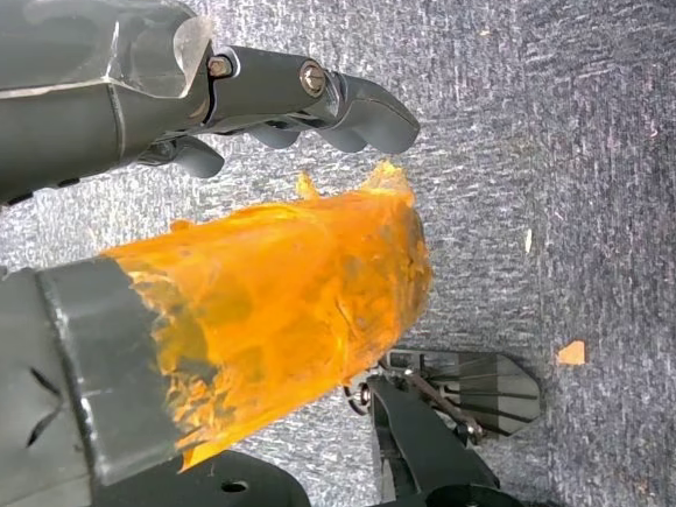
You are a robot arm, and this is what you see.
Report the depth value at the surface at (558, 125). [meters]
Around 0.588 m

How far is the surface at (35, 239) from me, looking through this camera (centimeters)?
Around 102.2 cm

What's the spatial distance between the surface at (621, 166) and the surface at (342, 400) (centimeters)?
Around 45.2 cm

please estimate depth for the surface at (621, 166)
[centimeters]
Around 56.3 cm

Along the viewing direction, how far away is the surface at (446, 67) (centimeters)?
Around 64.2 cm

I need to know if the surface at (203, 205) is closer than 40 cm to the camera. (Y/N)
N

